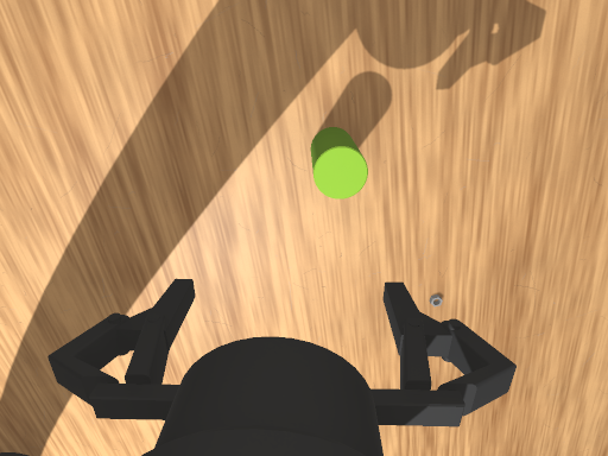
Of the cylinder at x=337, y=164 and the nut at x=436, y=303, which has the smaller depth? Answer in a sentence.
The cylinder is in front.
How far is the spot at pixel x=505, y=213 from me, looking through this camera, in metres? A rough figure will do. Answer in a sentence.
The spot at pixel x=505, y=213 sits about 0.31 meters away.
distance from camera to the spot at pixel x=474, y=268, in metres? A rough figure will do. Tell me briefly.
Approximately 0.33 meters.
